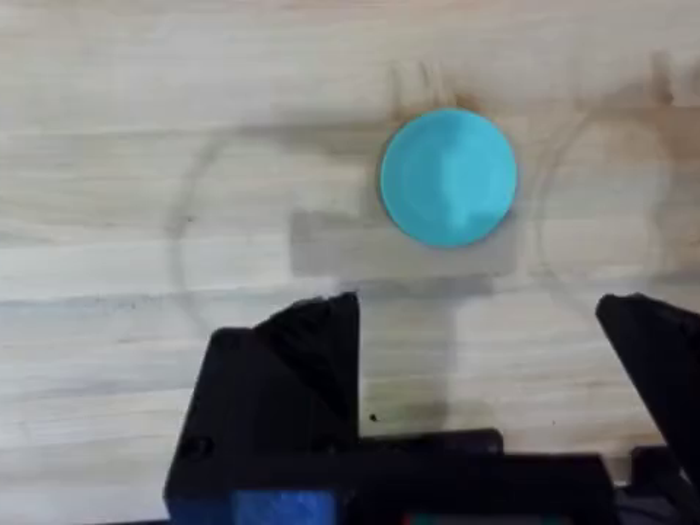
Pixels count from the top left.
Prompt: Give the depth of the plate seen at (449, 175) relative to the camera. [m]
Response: about 0.449 m

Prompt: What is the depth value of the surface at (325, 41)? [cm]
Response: about 43.5 cm

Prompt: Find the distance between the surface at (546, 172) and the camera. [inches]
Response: about 17.9 in

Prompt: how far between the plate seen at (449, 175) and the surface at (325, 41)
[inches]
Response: about 5.9 in

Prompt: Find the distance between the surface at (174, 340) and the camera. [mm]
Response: about 474 mm

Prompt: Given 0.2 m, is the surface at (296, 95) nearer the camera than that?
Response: no

